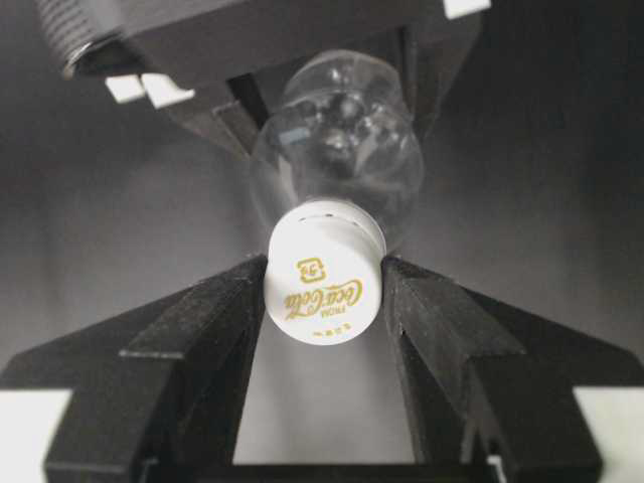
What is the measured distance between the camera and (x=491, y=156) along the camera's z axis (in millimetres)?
326

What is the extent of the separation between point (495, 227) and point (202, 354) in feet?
0.869

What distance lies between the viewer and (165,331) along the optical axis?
0.327ft

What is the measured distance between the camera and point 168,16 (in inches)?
4.39

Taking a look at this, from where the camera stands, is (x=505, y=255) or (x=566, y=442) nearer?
(x=566, y=442)

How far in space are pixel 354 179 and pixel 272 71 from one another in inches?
5.19

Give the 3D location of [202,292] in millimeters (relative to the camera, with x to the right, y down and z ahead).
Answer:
(-22, 8, 122)

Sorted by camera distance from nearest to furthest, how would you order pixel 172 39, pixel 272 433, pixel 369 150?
pixel 172 39, pixel 369 150, pixel 272 433

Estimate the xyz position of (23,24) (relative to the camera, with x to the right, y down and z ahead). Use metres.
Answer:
(-0.140, -0.107, 0.310)

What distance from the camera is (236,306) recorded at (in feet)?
0.413

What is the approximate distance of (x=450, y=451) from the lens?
0.376ft

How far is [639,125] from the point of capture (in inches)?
12.44

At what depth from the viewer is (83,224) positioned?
35.5 centimetres

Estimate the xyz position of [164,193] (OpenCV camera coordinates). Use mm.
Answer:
(-81, -30, 345)

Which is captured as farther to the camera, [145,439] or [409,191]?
[409,191]

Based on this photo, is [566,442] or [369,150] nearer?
[566,442]

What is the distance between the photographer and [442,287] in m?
0.124

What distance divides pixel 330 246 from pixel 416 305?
1.33 inches

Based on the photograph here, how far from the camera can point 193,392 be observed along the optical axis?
0.332 feet

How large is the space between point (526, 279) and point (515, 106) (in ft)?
0.315

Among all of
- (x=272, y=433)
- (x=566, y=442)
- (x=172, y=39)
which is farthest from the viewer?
(x=272, y=433)

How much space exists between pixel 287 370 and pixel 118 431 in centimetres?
31.8
